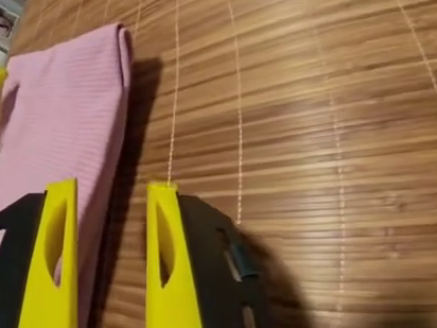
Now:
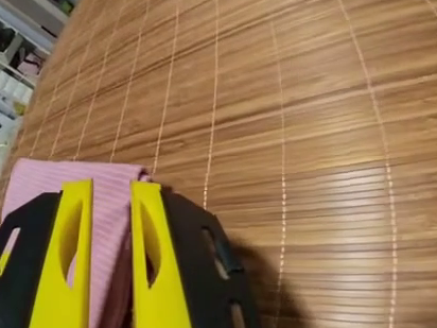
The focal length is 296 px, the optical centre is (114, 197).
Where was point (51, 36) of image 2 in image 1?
out of view
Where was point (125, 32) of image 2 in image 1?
out of view
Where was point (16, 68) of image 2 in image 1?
out of view
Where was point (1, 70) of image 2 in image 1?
out of view
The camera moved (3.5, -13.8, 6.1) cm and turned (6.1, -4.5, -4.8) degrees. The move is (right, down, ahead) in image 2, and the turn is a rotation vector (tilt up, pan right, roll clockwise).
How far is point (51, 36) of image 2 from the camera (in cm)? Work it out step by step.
In image 1: out of view, so can't triangulate
Depth by eye ≈ 238.6 cm
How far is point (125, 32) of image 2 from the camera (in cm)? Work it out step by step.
In image 1: out of view, so can't triangulate
Depth by eye ≈ 44.6 cm
